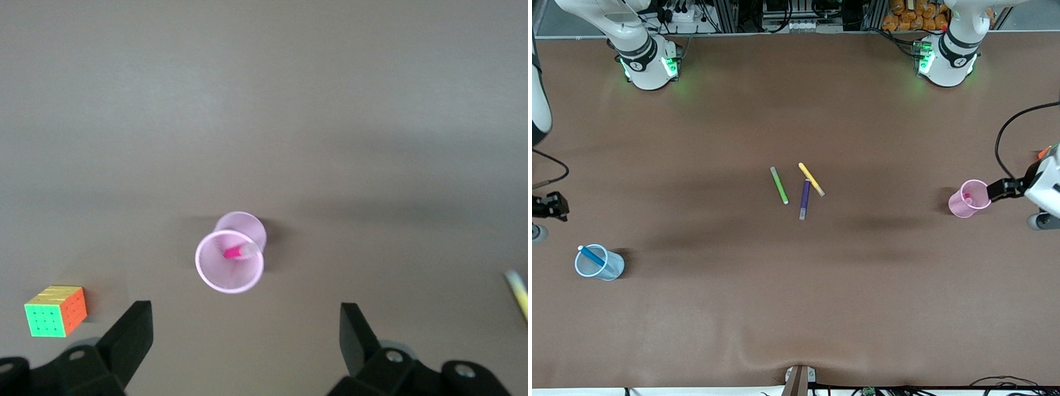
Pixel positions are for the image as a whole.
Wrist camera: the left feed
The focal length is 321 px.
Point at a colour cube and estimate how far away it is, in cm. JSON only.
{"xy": [54, 310], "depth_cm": 50.4}
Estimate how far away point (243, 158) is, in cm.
48.0
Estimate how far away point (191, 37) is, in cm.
44.2
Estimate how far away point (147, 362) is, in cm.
58.9
